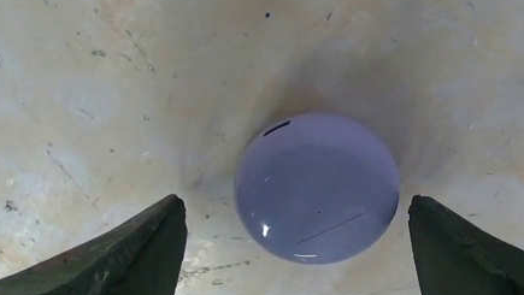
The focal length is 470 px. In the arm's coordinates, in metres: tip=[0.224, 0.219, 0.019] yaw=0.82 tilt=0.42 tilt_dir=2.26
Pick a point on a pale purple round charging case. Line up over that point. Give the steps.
Pale purple round charging case: pixel (317, 178)
Spot straight below the gripper: (301, 203)
Gap right in the picture ≈ 0.004 m
Gap up in the picture ≈ 0.016 m
Picture right, in the arm's axes = (cos(yaw), sin(yaw)) = (cos(0.82), sin(0.82)) = (0.682, 0.731)
Picture up, in the arm's axes = (-sin(yaw), cos(yaw)) = (-0.731, 0.682)
Move = gap right · picture right + gap up · picture up = 0.004 · (0.682, 0.731) + 0.016 · (-0.731, 0.682) = (-0.009, 0.014) m
New position = tip + move = (0.224, 0.219) + (-0.009, 0.014) = (0.215, 0.233) m
Length of the move = √((-0.009)² + 0.014²) = 0.017 m
Already lined up (within 0.02 m)? 0.017 < 0.02, so yes
